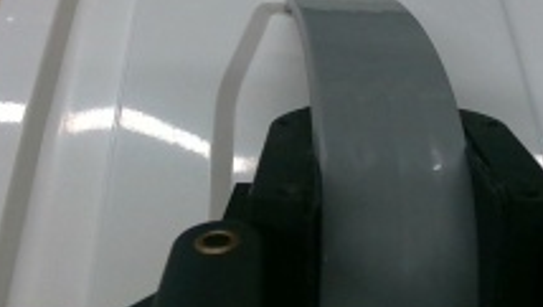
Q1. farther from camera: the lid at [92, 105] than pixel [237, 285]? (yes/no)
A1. yes

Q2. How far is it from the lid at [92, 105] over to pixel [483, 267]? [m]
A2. 0.15 metres

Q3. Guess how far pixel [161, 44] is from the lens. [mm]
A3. 203 millimetres

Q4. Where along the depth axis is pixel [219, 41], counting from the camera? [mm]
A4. 201 millimetres

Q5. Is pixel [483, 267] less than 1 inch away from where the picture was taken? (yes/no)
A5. no

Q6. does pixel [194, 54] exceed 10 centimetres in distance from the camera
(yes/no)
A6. yes

